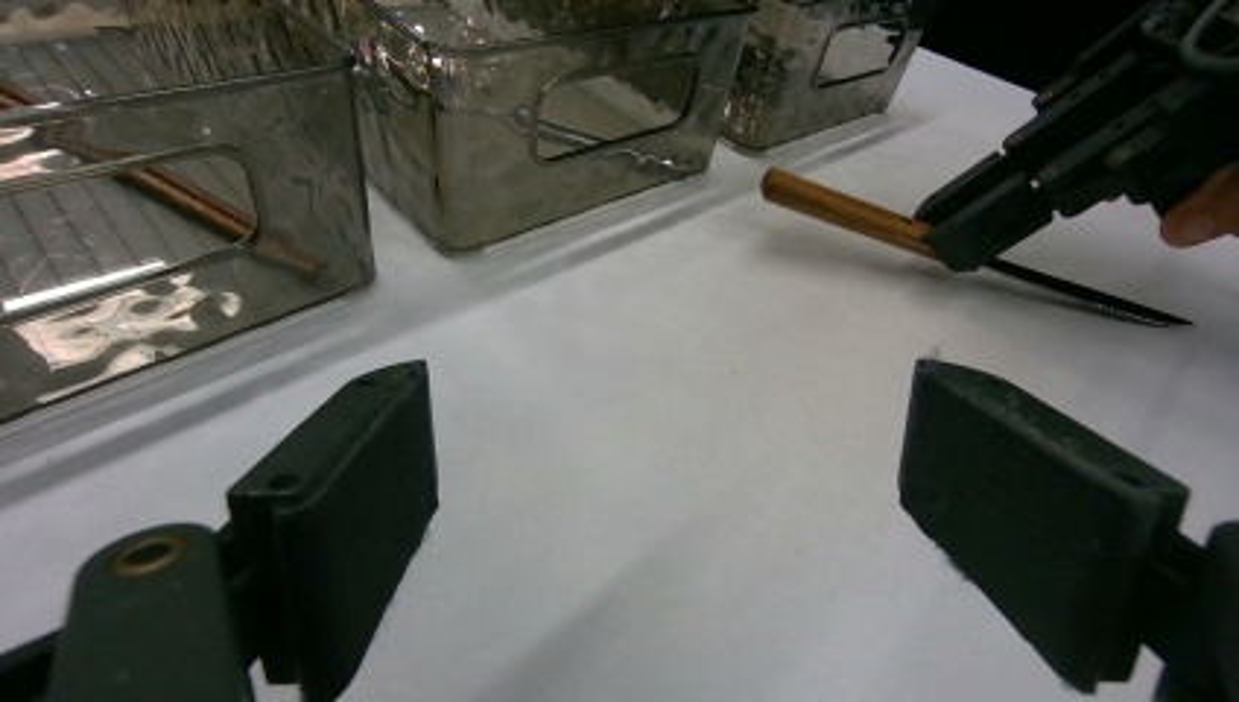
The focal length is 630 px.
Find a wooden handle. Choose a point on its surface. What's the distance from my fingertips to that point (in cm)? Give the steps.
Where the fingertips would meet: at (676, 387), depth ≈ 11.2 cm
Wooden handle: at (790, 191), depth ≈ 26.7 cm
Forward = object depth - fingertip depth = 26.7 - 11.2 = 15.5 cm
Right of the fingertips ≈ 6.3 cm
Down from the fingertips ≈ -7.4 cm
Straight-line distance = sqrt(forward^2 + right^2 + down^2) = sqrt(15.5^2 + 6.3^2 + (-7.4)^2) = 18.3 cm
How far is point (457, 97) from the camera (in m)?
0.193
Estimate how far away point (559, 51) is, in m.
0.205
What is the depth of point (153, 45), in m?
0.311
